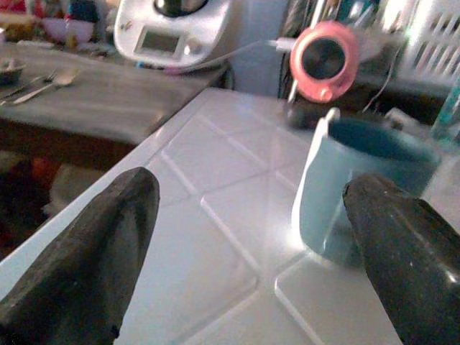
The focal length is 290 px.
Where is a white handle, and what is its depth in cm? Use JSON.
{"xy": [24, 98], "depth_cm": 45.4}
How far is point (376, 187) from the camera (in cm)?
8.7
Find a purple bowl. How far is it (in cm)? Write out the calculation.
Position in the image: (54, 26)
Edges: (44, 29), (92, 33)
Size in pixels = √((92 − 44)² + (33 − 29)²) = 48 px
True size ≈ 15.5 cm
Distance from the camera = focal length × true size / size in pixels = 290 × 15.5 / 48 = 93.6 cm
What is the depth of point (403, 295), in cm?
7.0
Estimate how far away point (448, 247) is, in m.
0.06
